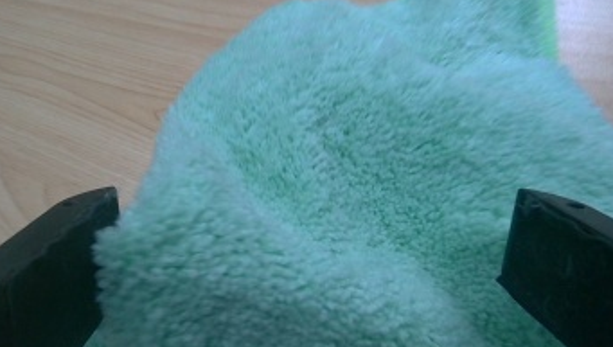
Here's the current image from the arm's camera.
At what distance from the camera does pixel (586,18) appear?
1) 11.9 cm
2) 39.8 cm
3) 17.8 cm
4) 26.6 cm
3
If I'm looking through this camera, how far away is pixel (90,63)?
1) 42.8 cm
2) 19.7 cm
3) 9.0 cm
4) 4.2 cm
2
distance from pixel (586,18) to pixel (169,15)?
1) 20.1 cm
2) 28.4 cm
3) 14.2 cm
1
